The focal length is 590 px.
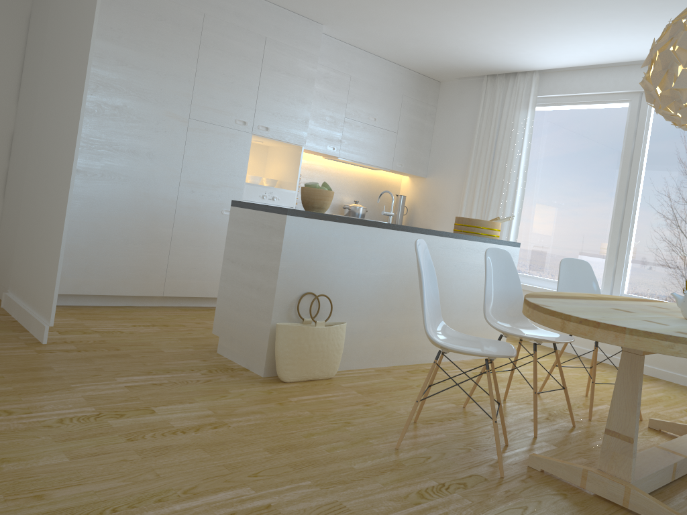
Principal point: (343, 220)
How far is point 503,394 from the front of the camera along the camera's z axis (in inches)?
145

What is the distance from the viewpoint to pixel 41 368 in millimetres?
2894

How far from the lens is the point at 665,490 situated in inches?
99.1

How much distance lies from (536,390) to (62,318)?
9.93ft

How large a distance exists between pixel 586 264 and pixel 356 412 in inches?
78.4

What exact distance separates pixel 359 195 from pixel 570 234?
2361 mm

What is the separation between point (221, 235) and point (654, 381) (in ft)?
12.3

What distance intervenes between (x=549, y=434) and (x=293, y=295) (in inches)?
60.3

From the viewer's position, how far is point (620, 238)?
5418 millimetres

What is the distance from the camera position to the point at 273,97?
208 inches

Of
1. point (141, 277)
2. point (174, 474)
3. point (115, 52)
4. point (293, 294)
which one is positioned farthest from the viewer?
point (141, 277)

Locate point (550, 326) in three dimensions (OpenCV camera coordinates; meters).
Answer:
(0.75, 0.38, 2.14)

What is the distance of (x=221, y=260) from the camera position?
510 centimetres

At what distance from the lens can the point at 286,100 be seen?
5.38 metres

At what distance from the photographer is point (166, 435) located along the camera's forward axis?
7.61 ft

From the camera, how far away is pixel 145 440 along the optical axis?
2250 mm

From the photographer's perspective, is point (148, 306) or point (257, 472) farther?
point (148, 306)

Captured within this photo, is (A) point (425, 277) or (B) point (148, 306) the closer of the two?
(A) point (425, 277)

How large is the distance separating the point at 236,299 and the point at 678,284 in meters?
3.76

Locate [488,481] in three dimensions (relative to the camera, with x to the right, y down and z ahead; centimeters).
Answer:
(57, 103, 234)

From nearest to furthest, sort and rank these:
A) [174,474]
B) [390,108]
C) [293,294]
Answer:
1. [174,474]
2. [293,294]
3. [390,108]

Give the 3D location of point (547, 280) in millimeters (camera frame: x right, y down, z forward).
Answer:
(2014, 600, 5873)

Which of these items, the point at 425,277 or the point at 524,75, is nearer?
the point at 425,277
